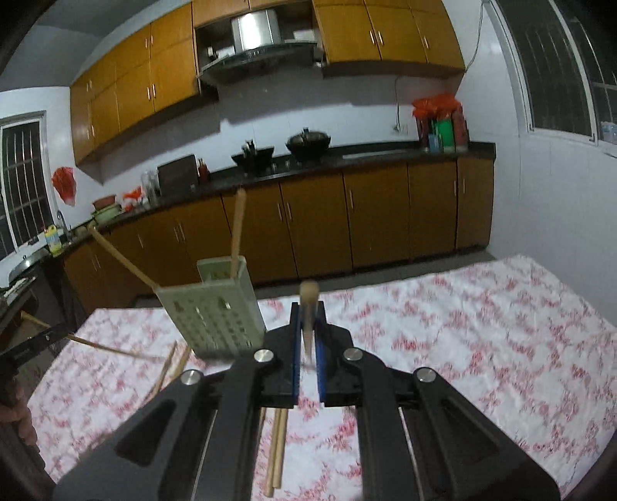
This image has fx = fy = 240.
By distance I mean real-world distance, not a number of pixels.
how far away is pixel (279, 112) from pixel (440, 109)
1.30 m
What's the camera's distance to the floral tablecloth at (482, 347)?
0.25 m
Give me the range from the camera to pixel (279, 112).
1.67 m
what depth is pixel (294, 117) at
1.69 m
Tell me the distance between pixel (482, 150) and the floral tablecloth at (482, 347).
1.73 m
